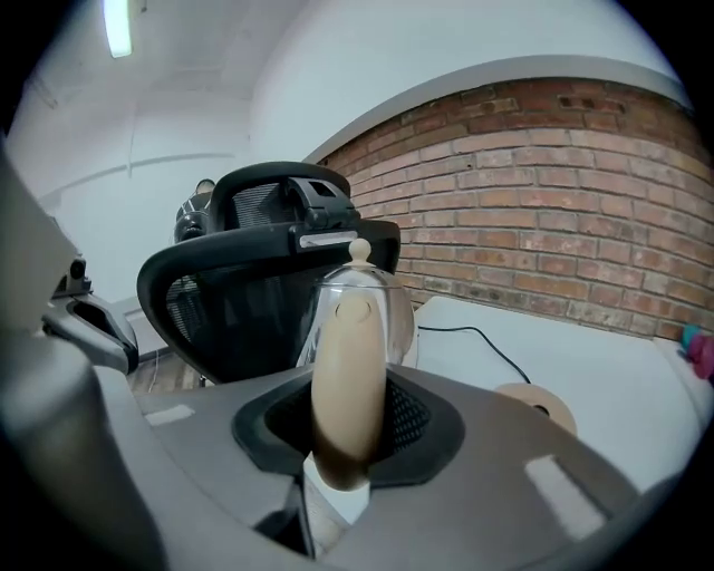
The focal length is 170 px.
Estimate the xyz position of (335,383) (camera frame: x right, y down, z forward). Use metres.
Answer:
(-0.010, 0.051, 0.075)

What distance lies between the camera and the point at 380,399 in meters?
0.079

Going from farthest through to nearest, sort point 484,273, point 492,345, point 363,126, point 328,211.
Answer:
point 363,126
point 484,273
point 492,345
point 328,211

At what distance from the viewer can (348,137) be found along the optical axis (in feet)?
2.099

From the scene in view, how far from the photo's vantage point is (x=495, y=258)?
1.410 ft

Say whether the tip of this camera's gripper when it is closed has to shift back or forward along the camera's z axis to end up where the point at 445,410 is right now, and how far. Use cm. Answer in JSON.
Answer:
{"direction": "back", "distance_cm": 5.5}

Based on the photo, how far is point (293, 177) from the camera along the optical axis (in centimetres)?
22.9

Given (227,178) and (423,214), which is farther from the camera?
(423,214)

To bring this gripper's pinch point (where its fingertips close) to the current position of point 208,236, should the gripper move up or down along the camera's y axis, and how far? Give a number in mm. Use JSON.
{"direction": "up", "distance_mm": 101}

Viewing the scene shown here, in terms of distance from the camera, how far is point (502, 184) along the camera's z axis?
0.361m

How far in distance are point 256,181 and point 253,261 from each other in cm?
13.7

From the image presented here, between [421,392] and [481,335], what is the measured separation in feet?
1.300

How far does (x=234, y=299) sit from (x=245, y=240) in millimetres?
85

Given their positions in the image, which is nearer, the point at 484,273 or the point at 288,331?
the point at 288,331

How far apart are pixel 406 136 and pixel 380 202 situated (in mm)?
290

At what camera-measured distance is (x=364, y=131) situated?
59.0cm

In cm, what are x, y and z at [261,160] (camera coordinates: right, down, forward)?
(-93.6, -119.0, 135.8)

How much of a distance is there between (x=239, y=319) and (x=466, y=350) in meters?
0.426

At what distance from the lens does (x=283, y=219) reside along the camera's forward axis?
264 millimetres

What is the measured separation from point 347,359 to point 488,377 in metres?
0.313

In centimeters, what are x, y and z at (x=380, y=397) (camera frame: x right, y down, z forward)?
(1.4, 6.4, 7.9)

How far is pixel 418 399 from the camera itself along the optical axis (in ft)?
0.206

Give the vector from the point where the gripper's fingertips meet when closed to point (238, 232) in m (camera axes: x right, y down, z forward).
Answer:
(-0.131, -0.108, 0.066)

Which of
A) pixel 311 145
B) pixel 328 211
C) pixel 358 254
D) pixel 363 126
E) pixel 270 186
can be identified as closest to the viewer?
pixel 358 254

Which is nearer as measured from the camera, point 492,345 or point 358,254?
point 358,254

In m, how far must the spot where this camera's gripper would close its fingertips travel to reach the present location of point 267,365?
0.226

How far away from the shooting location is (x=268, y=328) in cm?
24.3
